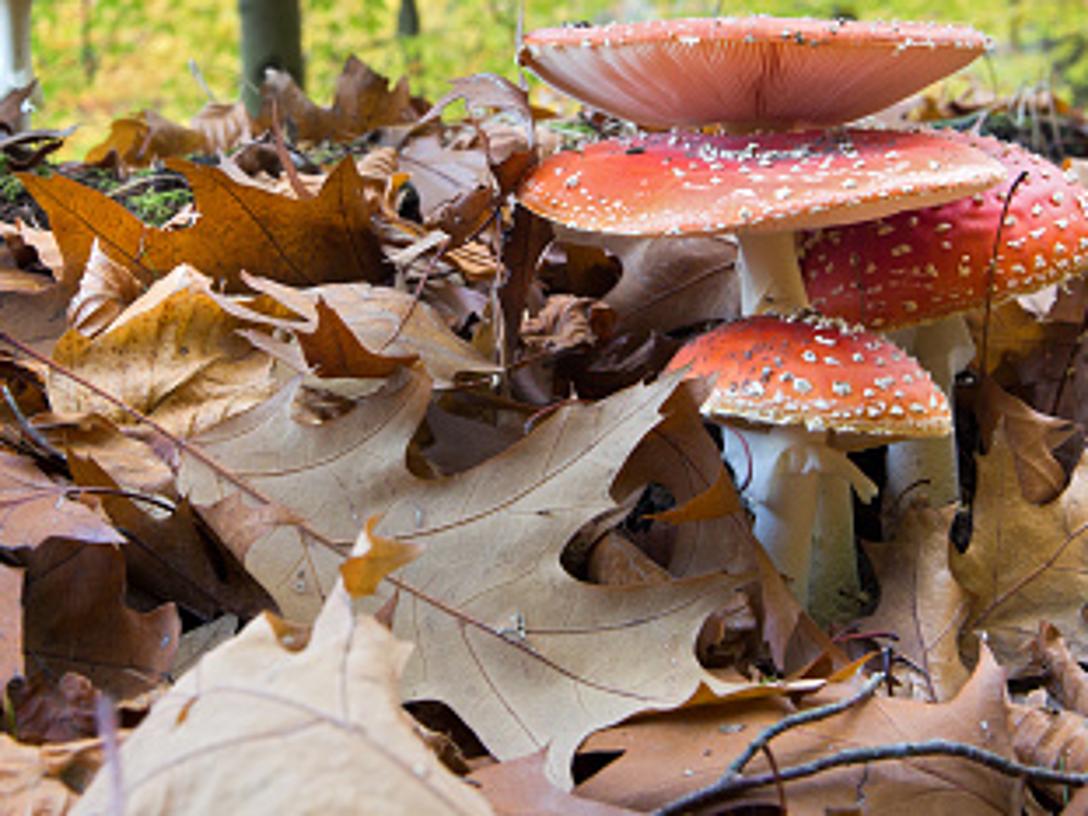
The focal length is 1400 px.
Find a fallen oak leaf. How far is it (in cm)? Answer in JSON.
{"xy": [467, 551], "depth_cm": 31.2}
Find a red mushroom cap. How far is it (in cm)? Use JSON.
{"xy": [753, 180], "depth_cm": 33.1}
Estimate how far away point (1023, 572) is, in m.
0.376
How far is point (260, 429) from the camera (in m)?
0.324
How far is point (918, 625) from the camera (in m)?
0.355
